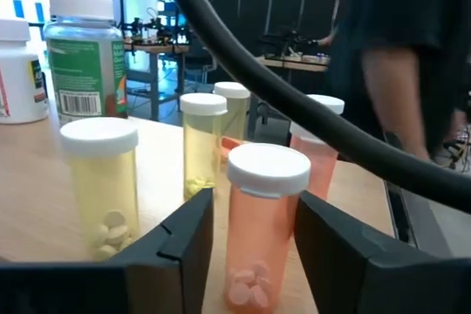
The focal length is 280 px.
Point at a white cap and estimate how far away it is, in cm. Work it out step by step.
Pixel: (269, 168)
Opposite edges: (227, 167), (309, 174)
Size in the image = √((309 - 227)² + (174 - 167)²) = 82 px
Actual size ≈ 2.6 cm
Distance from the camera = focal length · actual size / size in the image = 280 · 2.6 / 82 = 8.9 cm
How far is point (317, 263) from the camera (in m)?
0.085
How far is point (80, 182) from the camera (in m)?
0.101
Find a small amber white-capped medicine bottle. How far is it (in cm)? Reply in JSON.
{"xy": [98, 139], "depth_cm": 9.5}
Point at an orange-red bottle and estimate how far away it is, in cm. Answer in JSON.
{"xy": [306, 143], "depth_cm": 13.1}
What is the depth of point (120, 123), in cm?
11.1
